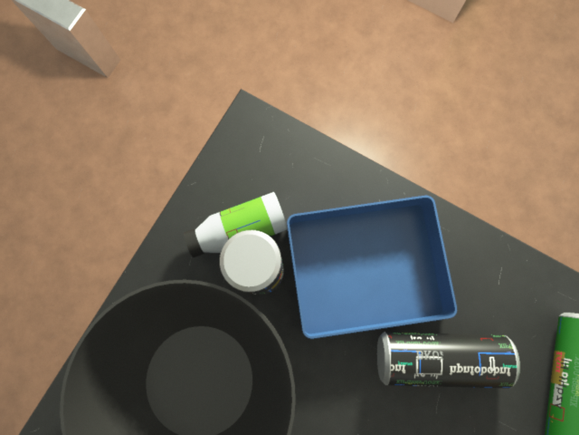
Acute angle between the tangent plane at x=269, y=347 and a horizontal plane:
60 deg
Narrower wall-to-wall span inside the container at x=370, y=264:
12.7 cm
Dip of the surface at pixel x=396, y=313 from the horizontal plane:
0 deg
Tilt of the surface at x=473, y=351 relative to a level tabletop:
26 deg
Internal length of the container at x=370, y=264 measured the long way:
15.7 cm
